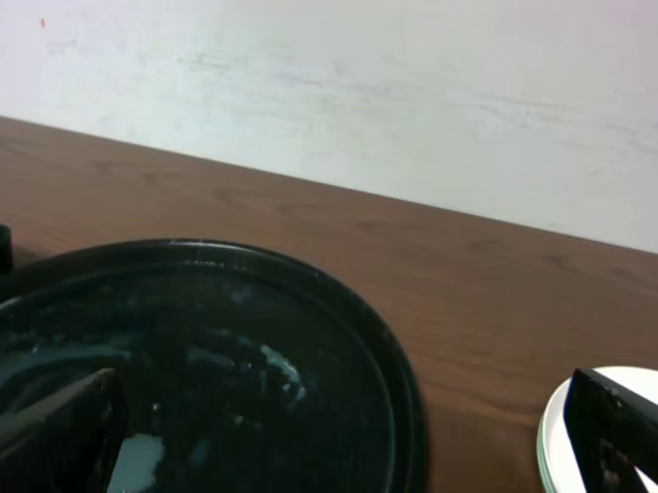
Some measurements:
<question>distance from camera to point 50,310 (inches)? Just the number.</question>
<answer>14.0</answer>
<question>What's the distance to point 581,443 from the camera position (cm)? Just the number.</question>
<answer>8.8</answer>
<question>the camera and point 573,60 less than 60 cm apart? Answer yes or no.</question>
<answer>Yes</answer>
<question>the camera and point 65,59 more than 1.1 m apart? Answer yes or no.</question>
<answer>No</answer>
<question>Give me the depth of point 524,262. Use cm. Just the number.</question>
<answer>49.2</answer>
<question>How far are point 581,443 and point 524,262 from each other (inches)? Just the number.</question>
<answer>17.2</answer>
